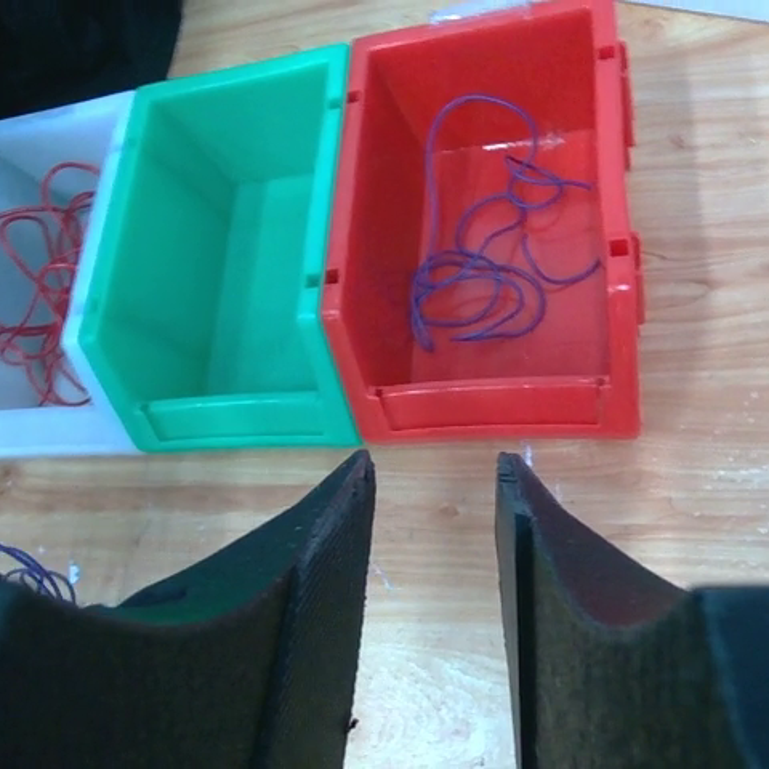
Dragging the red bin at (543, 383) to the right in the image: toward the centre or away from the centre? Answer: Away from the centre
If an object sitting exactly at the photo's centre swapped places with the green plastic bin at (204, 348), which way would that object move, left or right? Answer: Left
